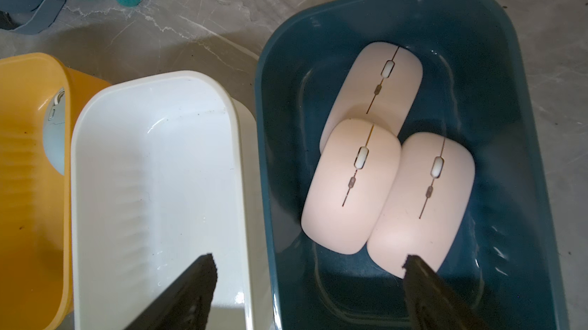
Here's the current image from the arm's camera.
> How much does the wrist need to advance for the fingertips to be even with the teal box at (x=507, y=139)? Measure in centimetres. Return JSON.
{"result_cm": 7}
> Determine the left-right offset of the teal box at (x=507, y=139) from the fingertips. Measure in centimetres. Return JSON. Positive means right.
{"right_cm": 13}
